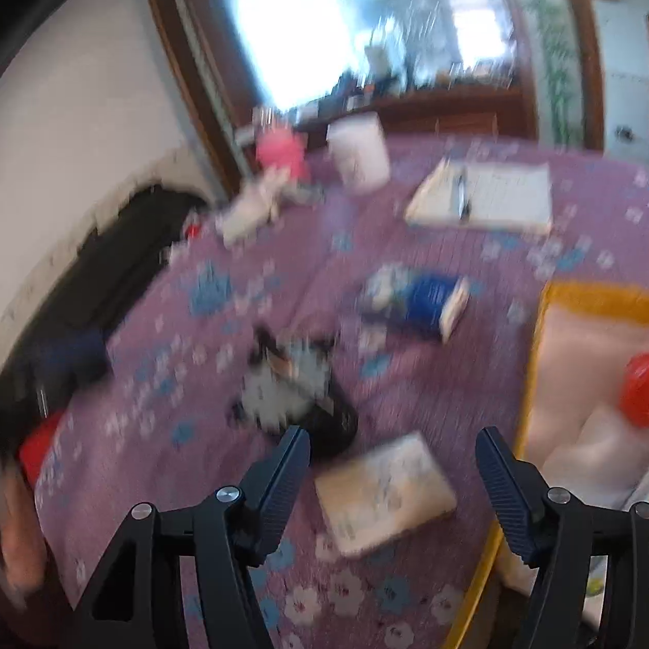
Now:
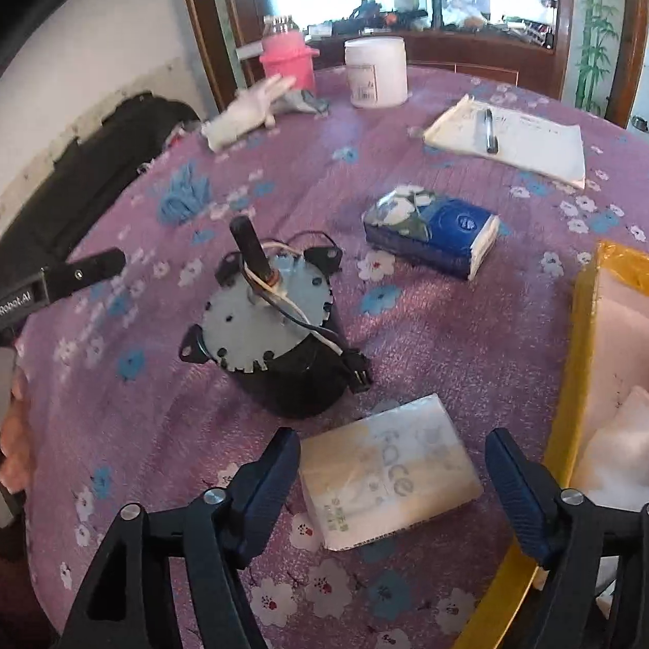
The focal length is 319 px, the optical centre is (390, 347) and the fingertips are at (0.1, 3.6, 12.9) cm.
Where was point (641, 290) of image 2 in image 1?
[596, 315]
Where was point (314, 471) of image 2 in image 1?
[329, 497]
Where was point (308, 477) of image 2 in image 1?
[325, 501]
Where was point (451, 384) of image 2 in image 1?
[433, 426]
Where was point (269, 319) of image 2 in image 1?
[288, 388]
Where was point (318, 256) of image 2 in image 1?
[320, 339]
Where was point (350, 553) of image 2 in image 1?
[362, 561]
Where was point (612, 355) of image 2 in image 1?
[573, 380]
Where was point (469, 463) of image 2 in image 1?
[445, 482]
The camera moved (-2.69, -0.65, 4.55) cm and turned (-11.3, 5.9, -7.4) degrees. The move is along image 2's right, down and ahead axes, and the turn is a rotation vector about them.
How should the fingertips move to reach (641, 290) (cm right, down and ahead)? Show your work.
Match in image 1: (596, 315)
Lens distortion: too large to triangulate
Estimated depth ~ 15.0 cm
Right of the camera ~ 15.6 cm
Down from the camera ~ -3.6 cm
Offset = (right, down, depth) - fingertips = (15.6, -3.6, 15.0) - (0.1, 3.6, 12.9) = (15.5, -7.2, 2.1) cm
If I closed now, would that point be between the fingertips? no
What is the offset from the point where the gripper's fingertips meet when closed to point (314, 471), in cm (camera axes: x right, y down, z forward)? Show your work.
Match in image 1: (329, 497)
Lens distortion: too large to triangulate
Estimated depth ~ 11.8 cm
Right of the camera ~ -3.1 cm
Down from the camera ~ 4.9 cm
Offset = (right, down, depth) - fingertips = (-3.1, 4.9, 11.8) - (0.1, 3.6, 12.9) = (-3.2, 1.3, -1.1) cm
If I closed now, would that point be between the fingertips? maybe
